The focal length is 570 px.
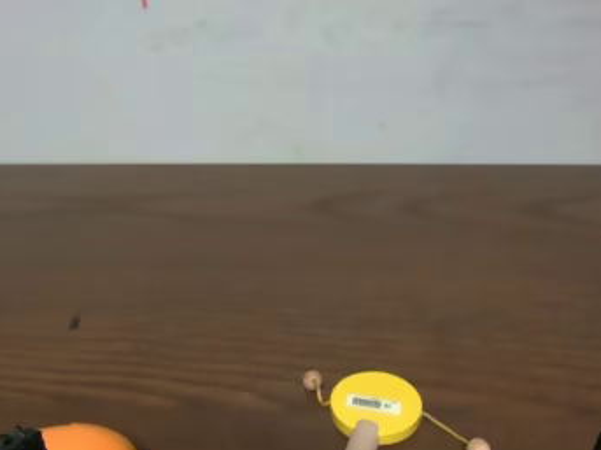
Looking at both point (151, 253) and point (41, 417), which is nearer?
point (41, 417)

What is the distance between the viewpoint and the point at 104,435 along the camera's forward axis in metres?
0.24

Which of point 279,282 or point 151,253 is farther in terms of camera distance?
point 151,253

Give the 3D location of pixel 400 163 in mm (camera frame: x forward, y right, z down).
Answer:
(611, 107, -65)

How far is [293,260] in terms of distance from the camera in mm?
455

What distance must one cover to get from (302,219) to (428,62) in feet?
0.66

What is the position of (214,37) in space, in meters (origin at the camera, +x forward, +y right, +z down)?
(0.565, -0.083, -0.181)

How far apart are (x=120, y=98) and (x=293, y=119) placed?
7.17 inches

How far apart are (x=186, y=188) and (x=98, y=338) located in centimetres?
23.3

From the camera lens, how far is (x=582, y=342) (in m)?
0.35

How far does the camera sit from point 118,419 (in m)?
0.31

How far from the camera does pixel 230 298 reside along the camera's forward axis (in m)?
0.41

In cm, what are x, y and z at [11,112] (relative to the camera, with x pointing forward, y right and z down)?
(62.1, -31.0, -12.0)

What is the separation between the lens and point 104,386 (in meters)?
0.34

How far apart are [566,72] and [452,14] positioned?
4.97 inches

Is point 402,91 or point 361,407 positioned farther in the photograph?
point 402,91

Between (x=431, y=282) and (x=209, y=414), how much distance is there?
0.629 feet

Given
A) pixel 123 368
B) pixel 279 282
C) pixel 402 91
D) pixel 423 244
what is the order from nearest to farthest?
pixel 123 368 < pixel 279 282 < pixel 423 244 < pixel 402 91

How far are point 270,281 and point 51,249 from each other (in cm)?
19.7

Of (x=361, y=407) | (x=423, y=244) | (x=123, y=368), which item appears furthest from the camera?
(x=423, y=244)

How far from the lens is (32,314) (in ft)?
1.32

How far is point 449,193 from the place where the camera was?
0.55m

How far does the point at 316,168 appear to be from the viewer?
0.61 metres
